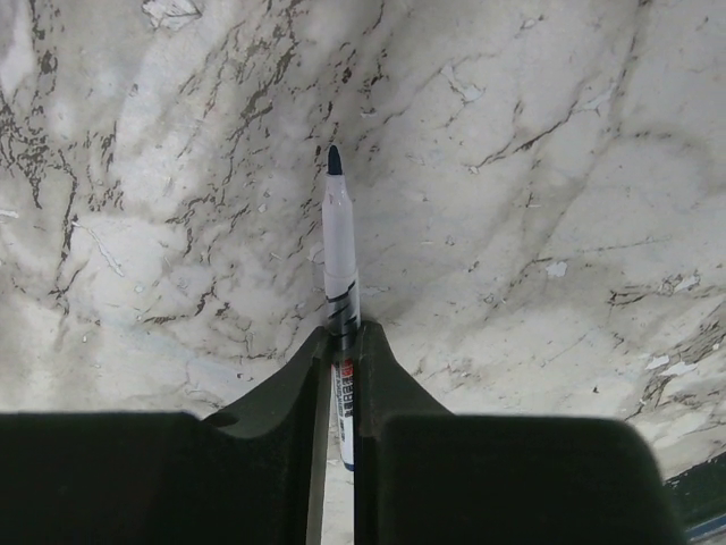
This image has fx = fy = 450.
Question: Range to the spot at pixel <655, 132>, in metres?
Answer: 0.113 m

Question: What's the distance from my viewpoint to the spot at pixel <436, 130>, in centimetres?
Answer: 11.0 cm

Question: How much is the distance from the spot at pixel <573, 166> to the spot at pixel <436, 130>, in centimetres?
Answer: 3.9 cm

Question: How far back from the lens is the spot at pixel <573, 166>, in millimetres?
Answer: 118 mm

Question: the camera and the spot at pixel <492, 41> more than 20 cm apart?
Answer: no

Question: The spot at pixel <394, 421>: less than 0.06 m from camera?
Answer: yes

